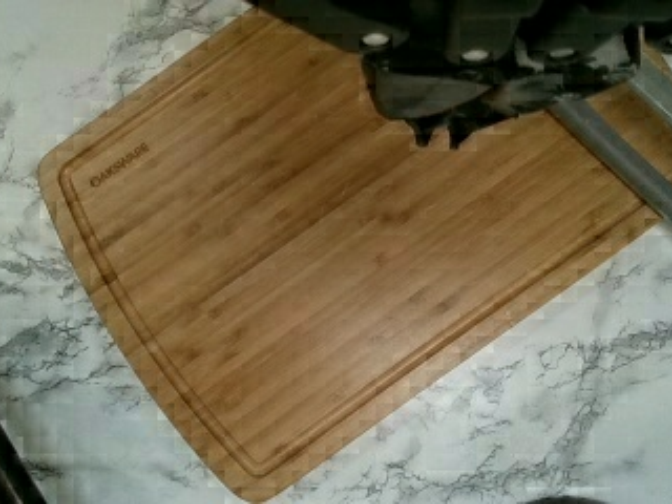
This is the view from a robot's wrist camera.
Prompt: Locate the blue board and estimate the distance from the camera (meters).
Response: I can't find the blue board in this picture.

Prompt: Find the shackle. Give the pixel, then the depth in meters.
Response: I don't see the shackle anywhere in the frame.

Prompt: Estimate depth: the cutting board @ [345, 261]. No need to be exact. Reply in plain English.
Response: From the viewpoint of this photo, the cutting board @ [345, 261] is 0.45 m away.

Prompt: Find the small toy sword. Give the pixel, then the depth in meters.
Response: I can't tell, because I don't see any small toy sword.

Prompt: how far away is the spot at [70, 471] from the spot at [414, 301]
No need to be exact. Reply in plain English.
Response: The Euclidean distance from the spot at [414, 301] to the spot at [70, 471] measures 0.27 m.

